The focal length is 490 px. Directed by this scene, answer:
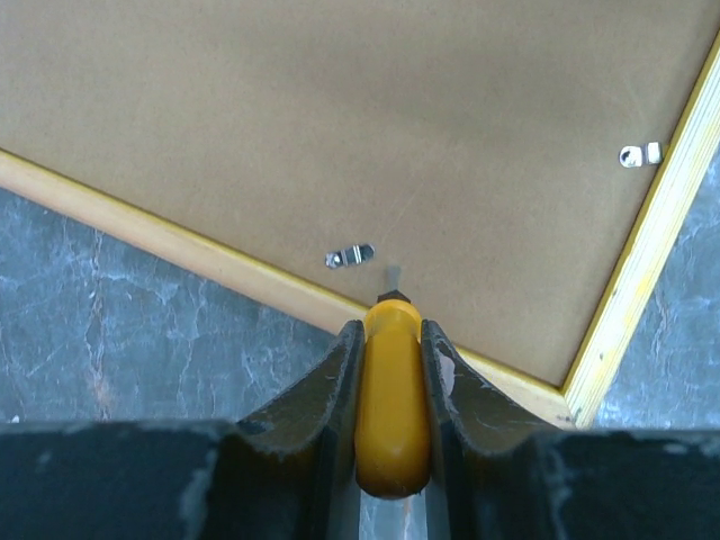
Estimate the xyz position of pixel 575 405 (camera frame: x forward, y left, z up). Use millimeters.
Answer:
(196, -90, -57)

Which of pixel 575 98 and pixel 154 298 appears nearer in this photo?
pixel 575 98

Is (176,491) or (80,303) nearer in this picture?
(176,491)

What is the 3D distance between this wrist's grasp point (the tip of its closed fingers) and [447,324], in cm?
7.3

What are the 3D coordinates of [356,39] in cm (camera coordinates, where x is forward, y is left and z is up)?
(22.1, 0.1, 10.4)

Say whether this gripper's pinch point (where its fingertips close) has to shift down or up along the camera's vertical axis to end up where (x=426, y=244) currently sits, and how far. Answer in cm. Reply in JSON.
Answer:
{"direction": "up", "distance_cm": 3.0}

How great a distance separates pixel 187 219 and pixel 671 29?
0.231m

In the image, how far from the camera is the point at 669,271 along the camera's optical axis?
203 millimetres

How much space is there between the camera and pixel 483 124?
0.687 feet

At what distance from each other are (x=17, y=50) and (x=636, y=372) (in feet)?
1.118

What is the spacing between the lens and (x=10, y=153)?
264 mm

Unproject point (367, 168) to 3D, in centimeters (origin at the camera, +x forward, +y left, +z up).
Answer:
(22.2, -0.4, 4.6)

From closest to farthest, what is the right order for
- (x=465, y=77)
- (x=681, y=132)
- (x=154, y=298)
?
(x=681, y=132) < (x=465, y=77) < (x=154, y=298)

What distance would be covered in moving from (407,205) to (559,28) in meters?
0.099

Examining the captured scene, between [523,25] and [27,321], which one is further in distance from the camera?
[27,321]

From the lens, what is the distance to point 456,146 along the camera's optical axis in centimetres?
21.2

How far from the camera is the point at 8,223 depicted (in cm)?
27.7

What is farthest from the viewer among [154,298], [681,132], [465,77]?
[154,298]

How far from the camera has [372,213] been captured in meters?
0.222

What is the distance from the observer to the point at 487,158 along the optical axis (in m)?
0.209

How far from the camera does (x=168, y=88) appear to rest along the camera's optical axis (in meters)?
0.243

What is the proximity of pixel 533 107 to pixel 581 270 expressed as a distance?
0.241ft

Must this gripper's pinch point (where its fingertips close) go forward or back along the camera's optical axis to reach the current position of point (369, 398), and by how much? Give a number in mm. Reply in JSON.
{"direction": "back", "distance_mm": 61}

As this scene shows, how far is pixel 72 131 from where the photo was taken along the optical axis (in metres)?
0.255

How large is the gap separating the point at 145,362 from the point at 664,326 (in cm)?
25.4

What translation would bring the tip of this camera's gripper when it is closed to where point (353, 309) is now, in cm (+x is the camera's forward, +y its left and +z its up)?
(6.9, 1.3, 0.1)

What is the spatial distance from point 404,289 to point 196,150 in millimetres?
121
